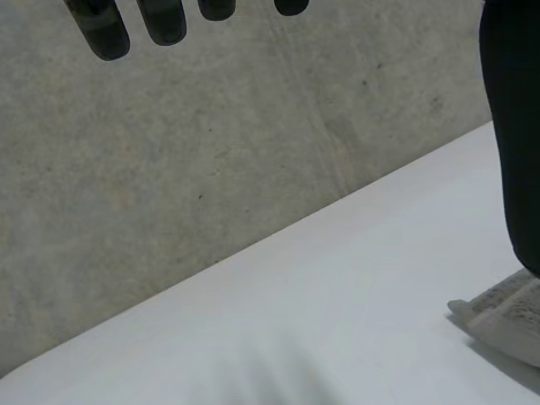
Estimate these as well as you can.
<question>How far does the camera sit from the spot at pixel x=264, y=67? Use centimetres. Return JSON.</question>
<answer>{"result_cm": 66.5}</answer>
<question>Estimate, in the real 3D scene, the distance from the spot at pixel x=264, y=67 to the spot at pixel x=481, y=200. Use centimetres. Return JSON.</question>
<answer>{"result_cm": 36.3}</answer>
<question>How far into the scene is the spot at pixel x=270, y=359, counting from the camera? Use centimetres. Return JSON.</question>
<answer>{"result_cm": 40.7}</answer>
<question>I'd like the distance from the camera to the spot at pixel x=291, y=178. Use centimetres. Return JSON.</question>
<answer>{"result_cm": 69.7}</answer>
